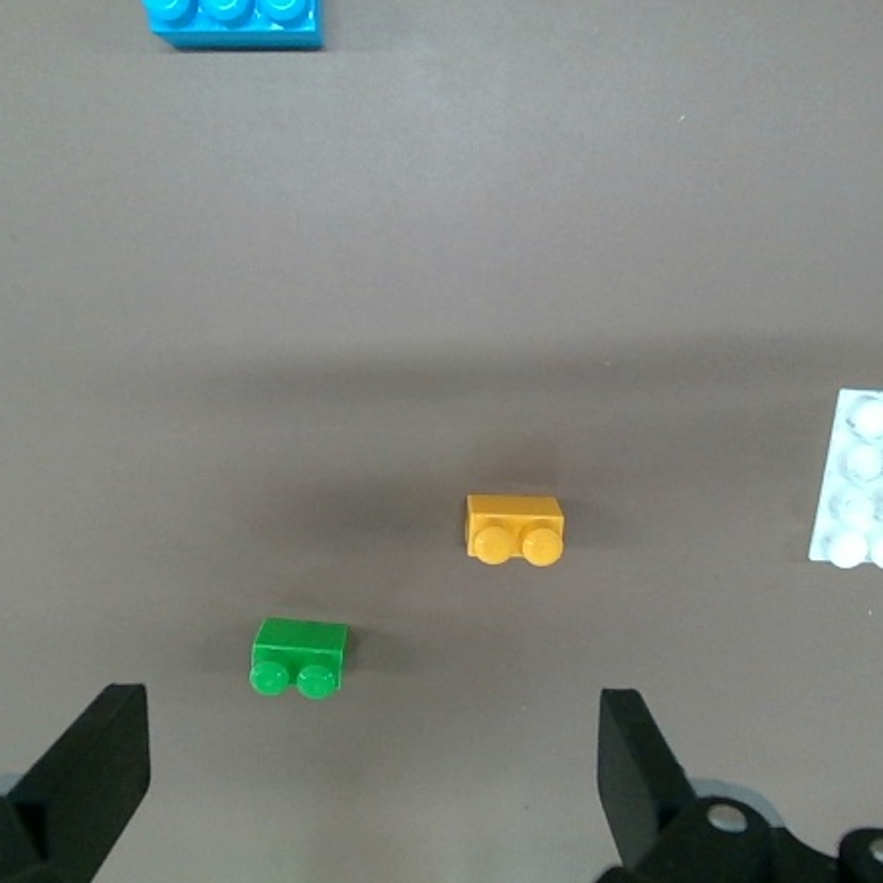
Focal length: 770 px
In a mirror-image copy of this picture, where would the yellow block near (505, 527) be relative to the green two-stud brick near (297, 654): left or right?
left

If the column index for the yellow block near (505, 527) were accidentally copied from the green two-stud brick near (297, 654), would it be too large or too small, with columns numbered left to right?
too small

